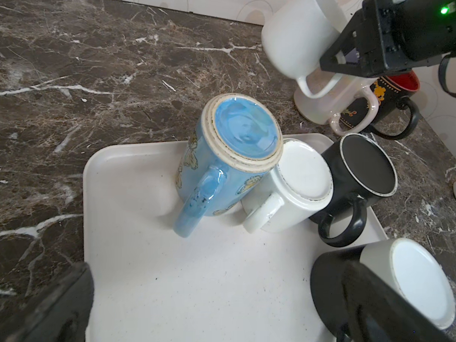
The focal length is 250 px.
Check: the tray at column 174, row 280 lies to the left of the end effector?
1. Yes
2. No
1.
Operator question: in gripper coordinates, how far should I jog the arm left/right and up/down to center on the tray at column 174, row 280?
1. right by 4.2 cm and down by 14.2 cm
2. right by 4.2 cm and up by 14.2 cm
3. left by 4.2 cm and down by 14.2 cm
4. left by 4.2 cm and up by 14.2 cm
3.
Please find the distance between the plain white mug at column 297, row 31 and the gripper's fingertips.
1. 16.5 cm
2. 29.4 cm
2.
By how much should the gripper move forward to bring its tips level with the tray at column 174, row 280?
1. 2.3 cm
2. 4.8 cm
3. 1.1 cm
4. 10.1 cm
4.
